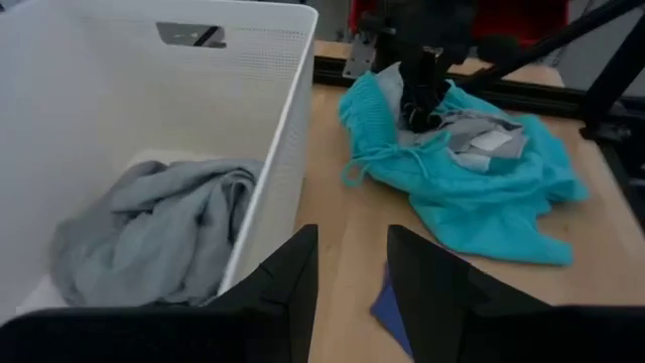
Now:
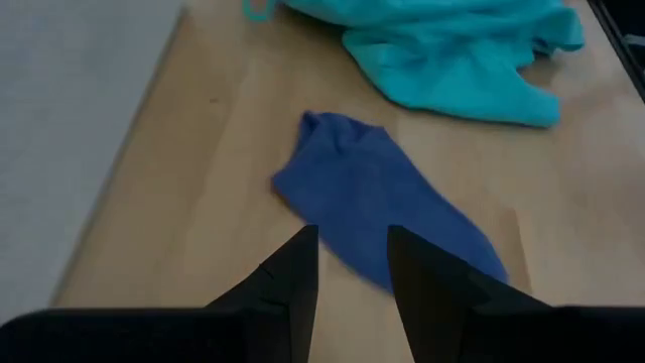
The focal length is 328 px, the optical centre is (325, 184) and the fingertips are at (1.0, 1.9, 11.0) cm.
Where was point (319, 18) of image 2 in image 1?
[394, 186]
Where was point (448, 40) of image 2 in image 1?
[483, 206]
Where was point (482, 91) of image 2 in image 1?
[507, 241]
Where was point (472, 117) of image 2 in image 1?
[502, 258]
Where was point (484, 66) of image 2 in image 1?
[508, 223]
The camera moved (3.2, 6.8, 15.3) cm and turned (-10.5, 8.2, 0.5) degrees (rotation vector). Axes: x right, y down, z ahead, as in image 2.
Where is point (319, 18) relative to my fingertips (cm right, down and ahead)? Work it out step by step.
Same point in image 1: (394, 186)
Lens distortion: small
Corrected for the turn = (394, 186) rotated by (10.5, -8.2, -0.5) degrees = (346, 125)
Disparity in y = 125 − 18 = 107 px
Pixels from centre = 125 − 184 = -59 px
Depth = (focal length × move down − pixels from centre × move ahead) ÷ disparity = (328 × 6.8 − (-59) × 15.3) ÷ 107 = (2230.4 − (-902.7)) ÷ 107 = 3133.1 ÷ 107 = 29.3 cm
Right of the camera ≈ -0.5 cm
Down from the camera ≈ -15.0 cm
Offset = (right, down, depth) − fingertips = (-0.5, -15.0, 29.3) − (1.0, 1.9, 11.0) = (-1.5, -16.9, 18.3) cm
Is that point where the fingertips would close? no
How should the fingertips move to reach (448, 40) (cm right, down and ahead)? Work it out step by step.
Same point in image 1: (483, 206)
Lens distortion: small
Corrected for the turn = (483, 206) rotated by (10.5, -8.2, -0.5) degrees = (429, 145)
Disparity in y = 145 − 40 = 105 px
Pixels from centre = 145 − 184 = -39 px
Depth = (focal length × move down − pixels from centre × move ahead) ÷ disparity = (328 × 6.8 − (-39) × 15.3) ÷ 105 = (2230.4 − (-596.7)) ÷ 105 = 2827.1 ÷ 105 = 26.9 cm
Right of the camera ≈ 10.3 cm
Down from the camera ≈ -12.0 cm
Offset = (right, down, depth) − fingertips = (10.3, -12.0, 26.9) − (1.0, 1.9, 11.0) = (9.3, -13.9, 15.9) cm
Is that point where the fingertips would close? no
